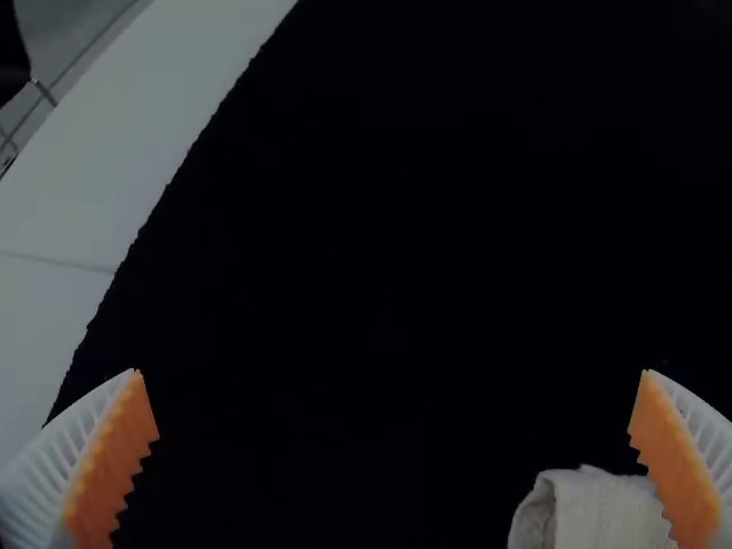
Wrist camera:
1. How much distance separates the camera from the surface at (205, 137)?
About 43.2cm.
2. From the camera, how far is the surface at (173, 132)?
About 46.2cm.
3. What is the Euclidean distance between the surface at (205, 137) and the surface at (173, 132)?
About 5.2cm.
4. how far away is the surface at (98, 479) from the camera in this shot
About 8.5cm.
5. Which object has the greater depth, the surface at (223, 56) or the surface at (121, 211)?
The surface at (223, 56).
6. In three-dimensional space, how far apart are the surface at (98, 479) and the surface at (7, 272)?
About 39.0cm.
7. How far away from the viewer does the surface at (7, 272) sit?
About 38.5cm.
